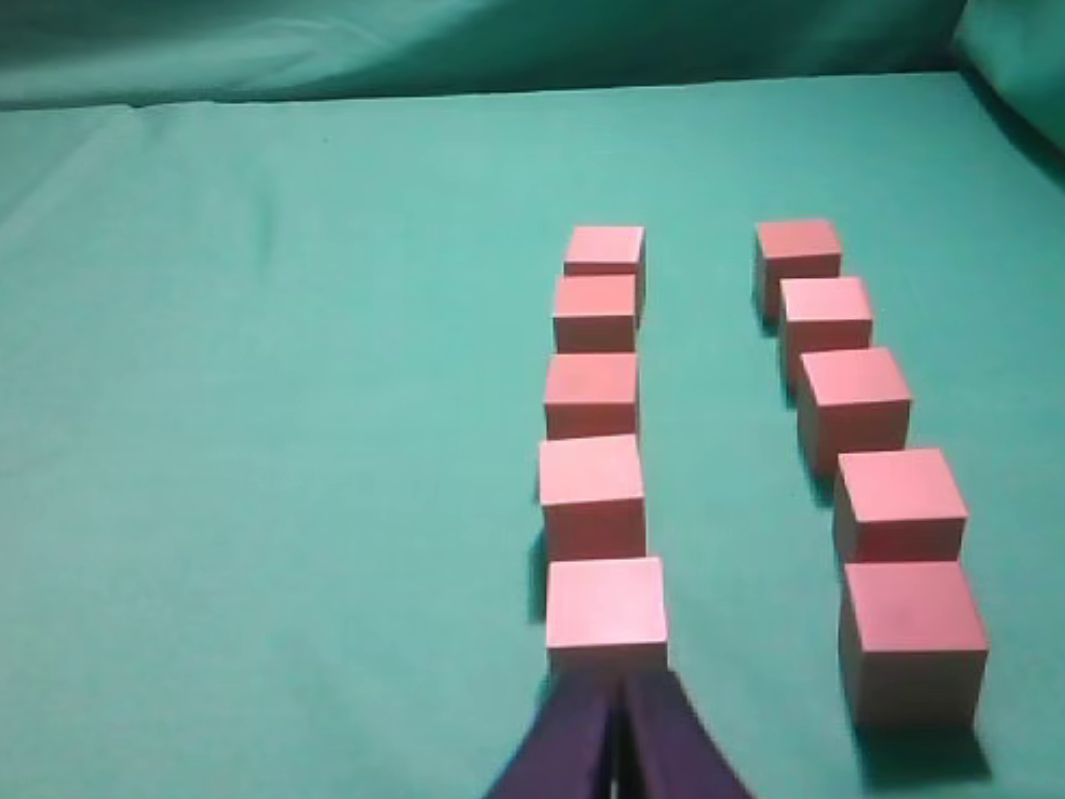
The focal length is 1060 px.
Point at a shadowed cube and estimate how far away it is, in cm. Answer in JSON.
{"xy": [791, 247], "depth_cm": 41.9}
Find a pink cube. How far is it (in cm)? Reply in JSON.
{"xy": [901, 512], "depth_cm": 28.7}
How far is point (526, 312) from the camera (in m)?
0.438
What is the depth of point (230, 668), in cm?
29.3
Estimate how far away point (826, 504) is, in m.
0.332
